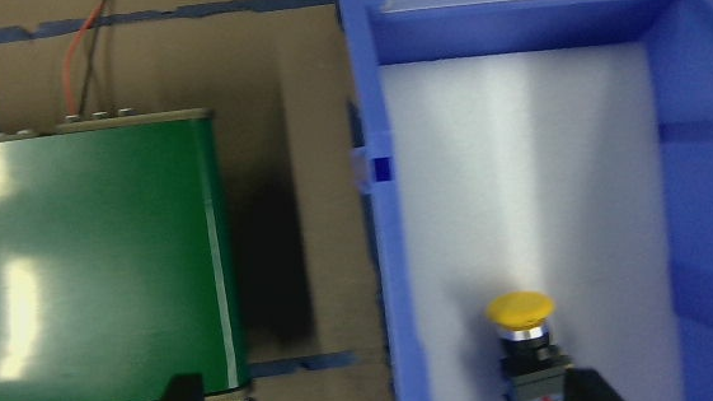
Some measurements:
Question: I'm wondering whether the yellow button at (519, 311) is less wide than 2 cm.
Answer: no

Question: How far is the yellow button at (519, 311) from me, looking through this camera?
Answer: 34.7 cm

